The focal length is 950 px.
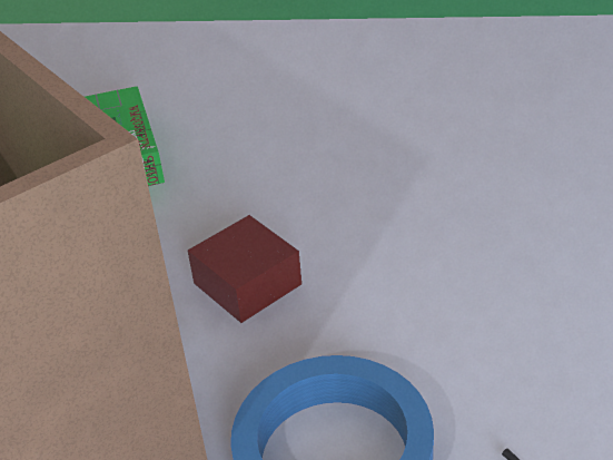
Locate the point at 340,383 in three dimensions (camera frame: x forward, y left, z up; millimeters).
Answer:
(511, -19, -83)

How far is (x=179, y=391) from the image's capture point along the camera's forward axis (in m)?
0.422

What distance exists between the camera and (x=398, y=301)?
579 millimetres

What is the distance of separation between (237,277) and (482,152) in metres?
0.230

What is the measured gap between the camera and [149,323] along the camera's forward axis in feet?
1.275

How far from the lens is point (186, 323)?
57.7 centimetres

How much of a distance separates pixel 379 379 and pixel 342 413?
0.105ft

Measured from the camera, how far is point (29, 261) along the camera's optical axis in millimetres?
335

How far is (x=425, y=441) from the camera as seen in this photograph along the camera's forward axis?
1.539ft

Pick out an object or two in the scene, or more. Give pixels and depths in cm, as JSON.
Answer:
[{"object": "block", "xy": [245, 267], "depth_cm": 56.9}]

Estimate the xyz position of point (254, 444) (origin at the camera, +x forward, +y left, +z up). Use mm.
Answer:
(475, 26, -107)

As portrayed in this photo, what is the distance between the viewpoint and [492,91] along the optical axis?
752mm

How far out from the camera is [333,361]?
0.514 meters
